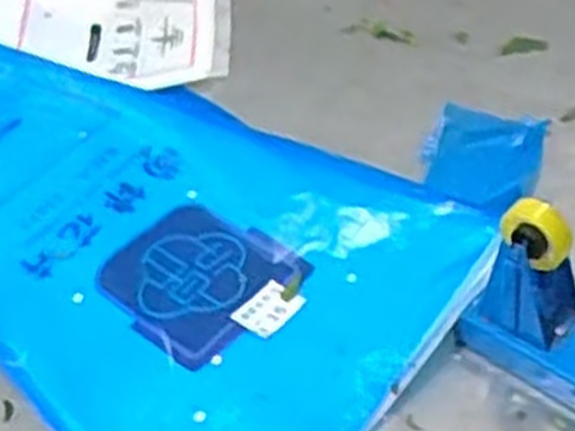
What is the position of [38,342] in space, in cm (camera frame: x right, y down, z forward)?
(-17.7, 9.2, 80.8)

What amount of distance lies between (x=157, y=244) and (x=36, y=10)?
352 millimetres

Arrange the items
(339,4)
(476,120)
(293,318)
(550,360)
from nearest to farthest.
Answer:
(550,360) → (293,318) → (476,120) → (339,4)

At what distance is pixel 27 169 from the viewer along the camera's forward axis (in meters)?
0.938

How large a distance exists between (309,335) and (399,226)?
0.365ft

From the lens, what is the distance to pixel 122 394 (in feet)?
2.495

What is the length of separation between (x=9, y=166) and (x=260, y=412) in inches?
13.45

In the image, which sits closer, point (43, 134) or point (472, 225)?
point (472, 225)

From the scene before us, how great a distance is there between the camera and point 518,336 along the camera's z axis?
0.728 metres

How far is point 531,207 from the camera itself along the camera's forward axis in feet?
2.206

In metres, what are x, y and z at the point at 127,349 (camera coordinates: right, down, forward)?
(-0.112, 0.096, 0.789)

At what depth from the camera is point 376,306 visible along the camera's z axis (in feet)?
2.557

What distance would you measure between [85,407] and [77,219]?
18.6 centimetres

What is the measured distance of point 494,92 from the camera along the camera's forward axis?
36.83 inches

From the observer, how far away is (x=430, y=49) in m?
0.971

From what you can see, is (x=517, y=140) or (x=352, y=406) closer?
(x=352, y=406)

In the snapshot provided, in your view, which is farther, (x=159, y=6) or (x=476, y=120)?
(x=159, y=6)

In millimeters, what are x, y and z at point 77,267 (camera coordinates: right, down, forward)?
(-160, 40, 860)

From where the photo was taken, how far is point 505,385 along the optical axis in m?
0.730

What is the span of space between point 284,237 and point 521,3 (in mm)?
345

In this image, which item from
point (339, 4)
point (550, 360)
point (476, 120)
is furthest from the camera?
point (339, 4)

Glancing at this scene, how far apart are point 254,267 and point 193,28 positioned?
0.308 meters

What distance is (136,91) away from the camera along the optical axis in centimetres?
97.6
